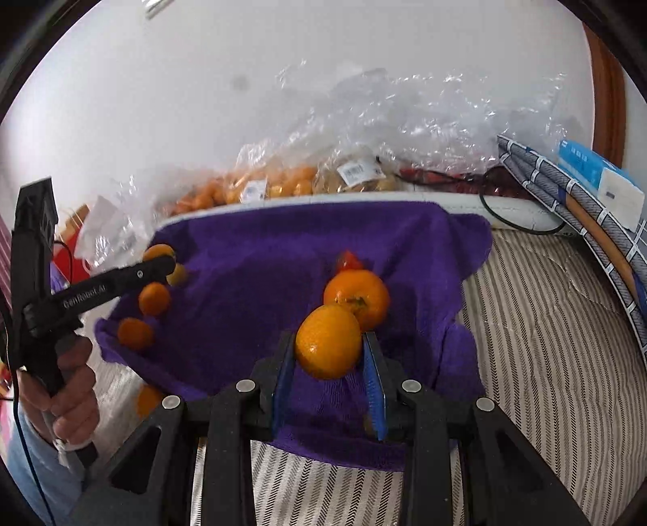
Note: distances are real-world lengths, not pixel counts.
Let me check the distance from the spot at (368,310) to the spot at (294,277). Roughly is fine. approximately 95 millimetres
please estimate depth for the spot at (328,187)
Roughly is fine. approximately 293 millimetres
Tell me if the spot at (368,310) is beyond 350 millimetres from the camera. no
